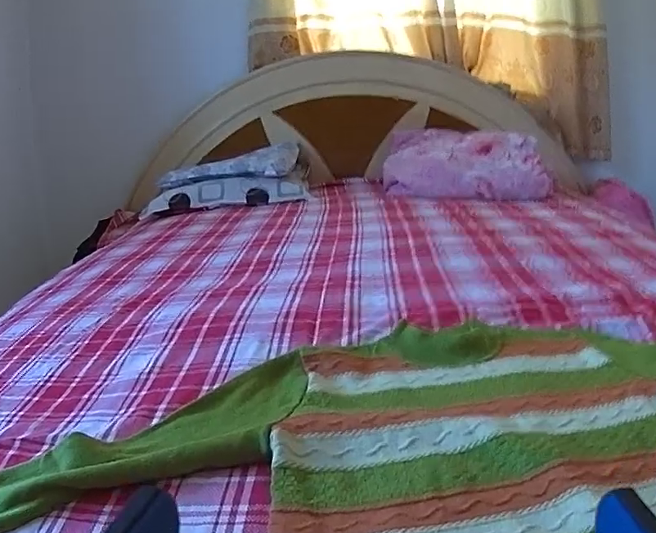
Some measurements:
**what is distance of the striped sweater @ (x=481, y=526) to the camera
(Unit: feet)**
1.0 feet

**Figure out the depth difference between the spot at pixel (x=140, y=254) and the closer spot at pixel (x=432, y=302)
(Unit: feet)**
1.5 feet

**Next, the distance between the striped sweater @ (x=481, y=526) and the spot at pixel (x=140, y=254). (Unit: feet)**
3.5 feet

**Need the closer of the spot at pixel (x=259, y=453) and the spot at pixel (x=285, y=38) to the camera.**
the spot at pixel (x=259, y=453)

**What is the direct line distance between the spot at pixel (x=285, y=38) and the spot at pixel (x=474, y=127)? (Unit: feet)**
2.7 feet

